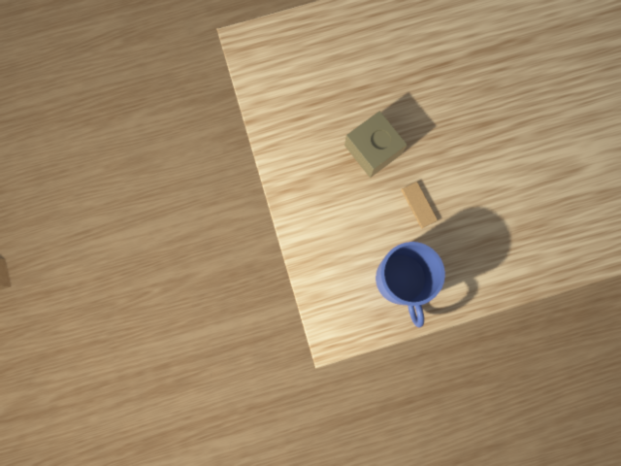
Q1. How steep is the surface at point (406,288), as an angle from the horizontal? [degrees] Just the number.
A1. 0

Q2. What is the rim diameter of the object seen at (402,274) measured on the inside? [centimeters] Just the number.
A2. 8.4

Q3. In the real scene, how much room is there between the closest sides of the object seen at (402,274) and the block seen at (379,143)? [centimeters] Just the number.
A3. 13.3

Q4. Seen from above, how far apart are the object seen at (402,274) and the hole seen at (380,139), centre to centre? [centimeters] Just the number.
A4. 22.4

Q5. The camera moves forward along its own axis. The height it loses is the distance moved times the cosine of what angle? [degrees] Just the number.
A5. 9

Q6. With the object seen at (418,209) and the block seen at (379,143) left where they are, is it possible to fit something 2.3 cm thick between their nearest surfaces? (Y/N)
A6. Y

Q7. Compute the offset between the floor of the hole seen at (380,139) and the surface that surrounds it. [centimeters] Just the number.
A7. 0.5

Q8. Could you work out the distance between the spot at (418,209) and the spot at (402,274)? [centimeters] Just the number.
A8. 11.2

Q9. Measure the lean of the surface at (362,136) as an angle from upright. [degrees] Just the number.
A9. 90

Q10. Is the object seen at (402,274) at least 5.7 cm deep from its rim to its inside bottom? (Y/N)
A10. Y

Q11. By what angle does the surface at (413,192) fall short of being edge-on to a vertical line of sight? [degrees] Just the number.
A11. 90

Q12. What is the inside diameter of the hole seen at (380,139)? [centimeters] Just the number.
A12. 3.3

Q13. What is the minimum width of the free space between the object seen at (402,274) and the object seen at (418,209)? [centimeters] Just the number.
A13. 4.7

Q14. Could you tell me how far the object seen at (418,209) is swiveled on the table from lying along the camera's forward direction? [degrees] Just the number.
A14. 23

